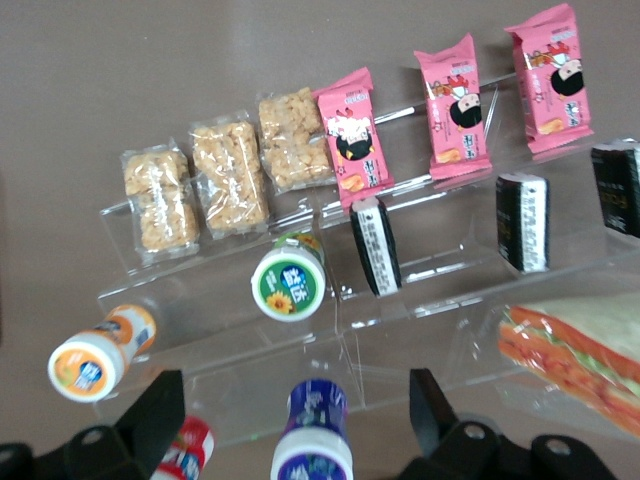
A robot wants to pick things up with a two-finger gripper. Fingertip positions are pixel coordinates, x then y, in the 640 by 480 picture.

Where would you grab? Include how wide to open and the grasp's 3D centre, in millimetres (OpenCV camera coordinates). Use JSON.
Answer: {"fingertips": [[250, 257], [335, 292]], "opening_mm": 76, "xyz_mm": [-26, 28, 317]}

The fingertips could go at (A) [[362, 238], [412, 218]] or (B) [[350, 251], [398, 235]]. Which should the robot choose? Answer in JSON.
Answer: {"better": "B", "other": "finger_hits_object"}

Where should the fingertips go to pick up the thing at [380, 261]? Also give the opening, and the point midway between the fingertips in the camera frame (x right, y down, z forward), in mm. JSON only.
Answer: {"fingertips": [[346, 252], [404, 236]], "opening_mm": 52, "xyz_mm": [44, 3, 337]}

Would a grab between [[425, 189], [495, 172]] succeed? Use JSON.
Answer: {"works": false, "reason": "off_balance"}

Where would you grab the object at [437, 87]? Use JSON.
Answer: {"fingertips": [[407, 121], [488, 119]]}

